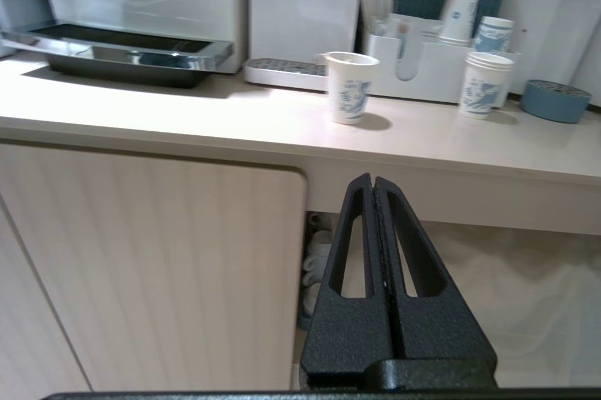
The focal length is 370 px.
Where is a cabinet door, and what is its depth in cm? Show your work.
Pixel: (150, 261)
Edge pixels: (34, 265), (296, 286)
Size in pixels = √((296 - 34)² + (286 - 265)²) = 263 px
Actual size ≈ 40.3 cm
Distance = focal length · actual size / size in pixels = 370 · 40.3 / 263 = 56.7 cm
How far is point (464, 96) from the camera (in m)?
0.647
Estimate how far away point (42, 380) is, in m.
0.728
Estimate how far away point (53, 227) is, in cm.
52.0
